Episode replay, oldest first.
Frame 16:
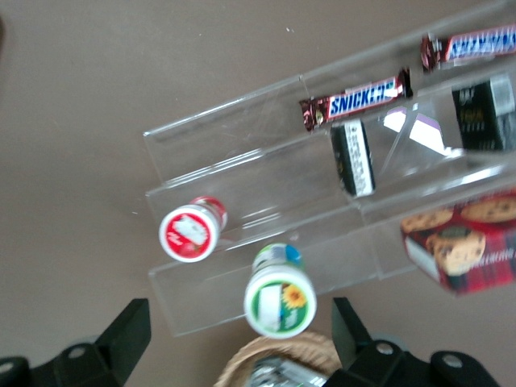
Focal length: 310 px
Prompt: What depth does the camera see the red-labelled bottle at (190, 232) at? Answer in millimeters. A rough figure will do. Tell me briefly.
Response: Somewhere near 297 mm.

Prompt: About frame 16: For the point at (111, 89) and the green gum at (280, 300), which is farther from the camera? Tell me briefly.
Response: The point at (111, 89) is further away.

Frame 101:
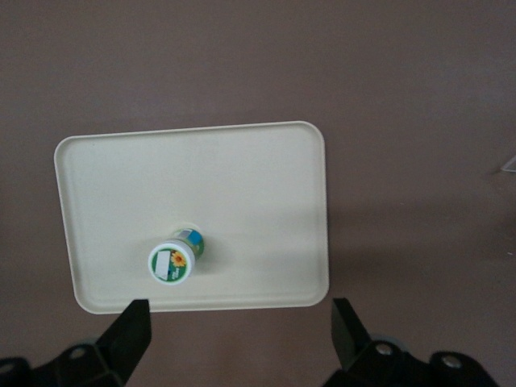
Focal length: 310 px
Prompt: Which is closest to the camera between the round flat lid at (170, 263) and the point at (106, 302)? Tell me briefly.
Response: That's the round flat lid at (170, 263).

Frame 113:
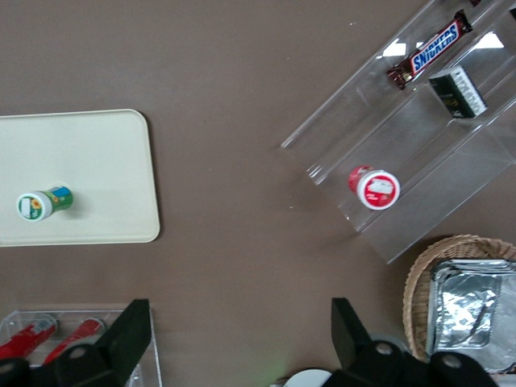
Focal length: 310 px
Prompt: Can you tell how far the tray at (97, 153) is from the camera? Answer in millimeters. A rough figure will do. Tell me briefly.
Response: The depth is 605 mm.

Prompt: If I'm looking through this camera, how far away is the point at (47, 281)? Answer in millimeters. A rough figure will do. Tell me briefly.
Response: Looks like 671 mm.

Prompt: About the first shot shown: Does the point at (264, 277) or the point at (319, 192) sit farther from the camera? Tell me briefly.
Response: The point at (319, 192), I'd say.

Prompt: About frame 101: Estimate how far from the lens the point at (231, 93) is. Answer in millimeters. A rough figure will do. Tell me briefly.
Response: Looks like 428 mm.

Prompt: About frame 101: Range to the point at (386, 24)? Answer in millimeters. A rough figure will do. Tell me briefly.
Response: 410 mm or so.

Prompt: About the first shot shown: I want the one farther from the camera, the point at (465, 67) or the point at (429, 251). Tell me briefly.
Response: Looks like the point at (465, 67).

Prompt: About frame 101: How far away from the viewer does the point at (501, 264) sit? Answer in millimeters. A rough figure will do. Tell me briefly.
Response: Depth: 452 mm.

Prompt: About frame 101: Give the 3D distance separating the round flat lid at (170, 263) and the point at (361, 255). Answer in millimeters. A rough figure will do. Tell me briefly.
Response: Straight line: 269 mm.

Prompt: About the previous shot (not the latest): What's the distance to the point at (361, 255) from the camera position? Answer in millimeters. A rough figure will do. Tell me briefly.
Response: Close to 456 mm.

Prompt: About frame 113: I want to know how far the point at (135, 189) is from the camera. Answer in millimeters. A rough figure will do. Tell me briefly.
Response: That's 617 mm.

